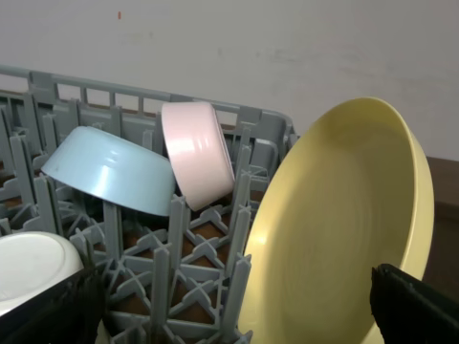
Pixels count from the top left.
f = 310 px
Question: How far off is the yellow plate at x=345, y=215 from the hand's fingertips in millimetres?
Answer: 131 millimetres

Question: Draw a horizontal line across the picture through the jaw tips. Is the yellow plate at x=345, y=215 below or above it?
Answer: above

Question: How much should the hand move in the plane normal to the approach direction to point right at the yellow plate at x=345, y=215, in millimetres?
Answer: right 73 millimetres, down 42 millimetres

